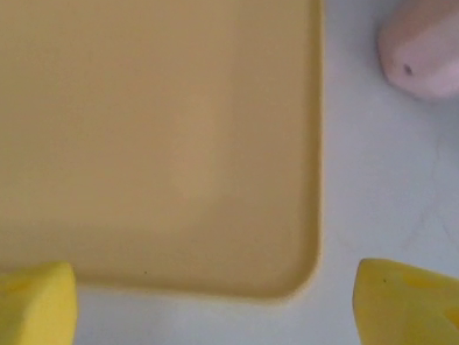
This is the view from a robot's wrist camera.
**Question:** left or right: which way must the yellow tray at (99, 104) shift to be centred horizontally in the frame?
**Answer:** Right.

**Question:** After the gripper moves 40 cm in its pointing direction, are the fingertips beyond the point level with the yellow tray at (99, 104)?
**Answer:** Yes.

